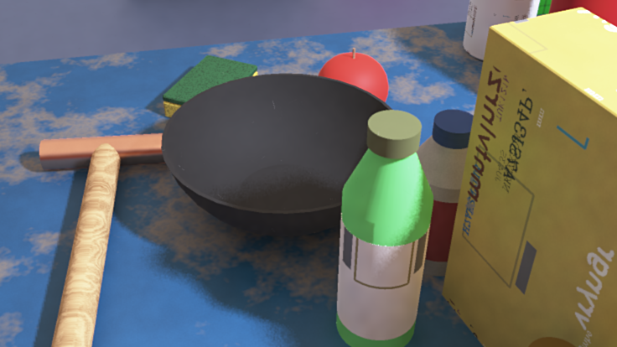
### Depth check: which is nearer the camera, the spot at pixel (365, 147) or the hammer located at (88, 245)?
the hammer located at (88, 245)

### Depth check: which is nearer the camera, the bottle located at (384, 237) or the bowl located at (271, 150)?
the bottle

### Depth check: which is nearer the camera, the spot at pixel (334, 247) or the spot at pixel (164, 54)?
the spot at pixel (334, 247)

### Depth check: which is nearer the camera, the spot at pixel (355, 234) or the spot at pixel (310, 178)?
the spot at pixel (355, 234)

